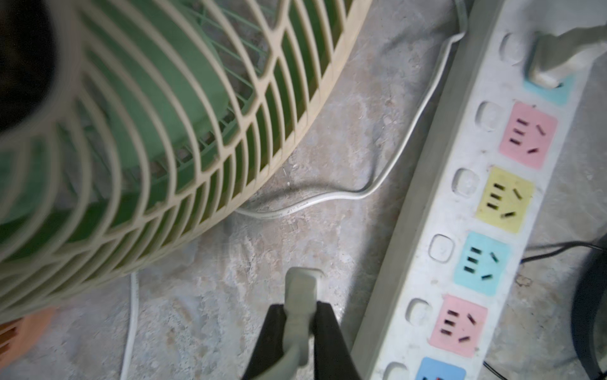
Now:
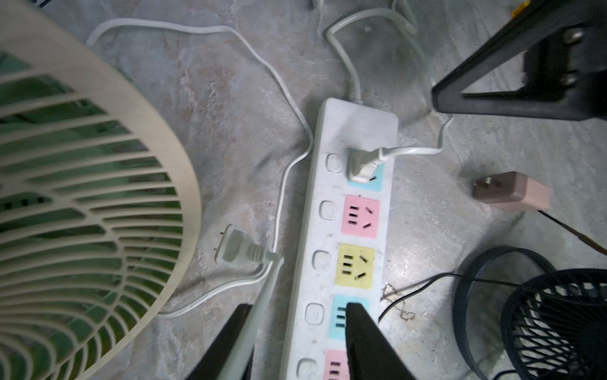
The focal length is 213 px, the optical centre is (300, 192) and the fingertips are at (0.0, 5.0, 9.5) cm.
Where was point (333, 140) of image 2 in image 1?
[519, 14]
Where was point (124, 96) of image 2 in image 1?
out of view
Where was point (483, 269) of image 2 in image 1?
out of view
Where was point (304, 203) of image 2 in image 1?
[433, 111]
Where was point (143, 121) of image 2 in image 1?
out of view
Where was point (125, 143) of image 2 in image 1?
out of view
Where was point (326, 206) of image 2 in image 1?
[488, 109]
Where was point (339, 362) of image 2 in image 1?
[457, 312]
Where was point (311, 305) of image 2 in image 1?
[440, 237]
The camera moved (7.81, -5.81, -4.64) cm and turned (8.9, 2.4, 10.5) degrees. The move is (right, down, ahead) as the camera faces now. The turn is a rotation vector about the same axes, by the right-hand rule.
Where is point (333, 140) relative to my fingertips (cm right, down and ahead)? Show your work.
In image 1: (519, 14)
Lens distortion: small
Without the rotation = (519, 14) rotated by (-8.9, -2.4, -10.5) degrees = (451, 40)
Shift in x = 451 − 333 = 118 px
Pixels from centre = 451 − 300 = 151 px
Depth = (focal length × move right − pixels from centre × move ahead) / shift = (213 × 7.81 − 151 × (-4.64)) / 118 = (1663.53 − (-700.64)) / 118 = 2364.17 / 118 = 20.0 cm
Right of the camera ≈ 3.2 cm
Down from the camera ≈ -4.5 cm
From the fingertips = (right, down, depth) − fingertips = (3.2, -4.5, 20.0) − (0.0, 5.0, 9.5) = (3.2, -9.5, 10.5) cm
Would closing now pinch that exact spot? no
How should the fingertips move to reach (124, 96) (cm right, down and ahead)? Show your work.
In image 1: out of view, so can't triangulate
Depth ≈ 9.0 cm
Right of the camera ≈ -7.5 cm
Down from the camera ≈ -3.8 cm
From the fingertips = (right, down, depth) − fingertips = (-7.5, -3.8, 9.0) − (0.0, 5.0, 9.5) = (-7.5, -8.8, -0.5) cm
Would closing now pinch that exact spot? no
